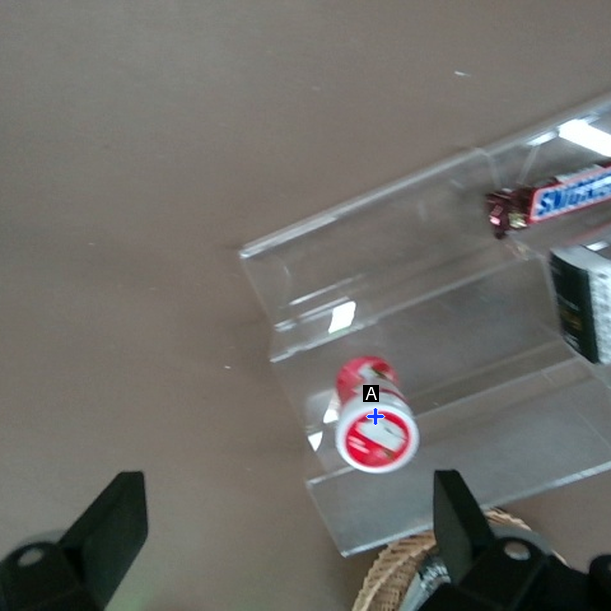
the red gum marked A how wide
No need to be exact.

about 5 cm

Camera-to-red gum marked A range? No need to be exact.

about 32 cm

